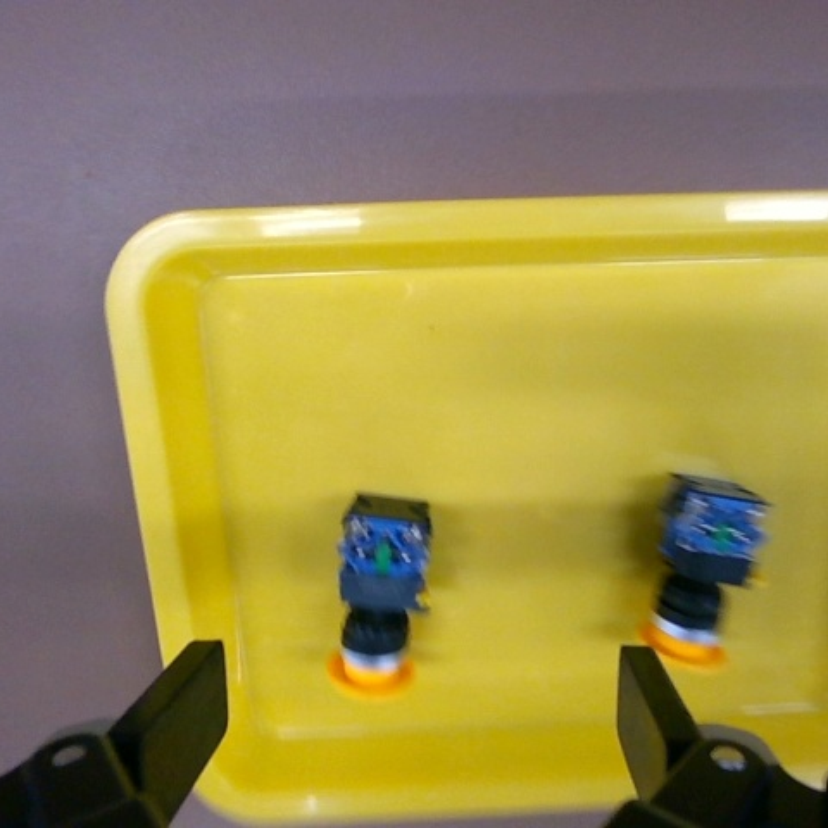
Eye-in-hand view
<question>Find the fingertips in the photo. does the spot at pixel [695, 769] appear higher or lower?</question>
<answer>lower</answer>
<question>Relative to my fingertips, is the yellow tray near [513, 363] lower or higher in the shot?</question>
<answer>higher</answer>
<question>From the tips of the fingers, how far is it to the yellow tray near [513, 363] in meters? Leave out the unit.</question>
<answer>0.147</answer>
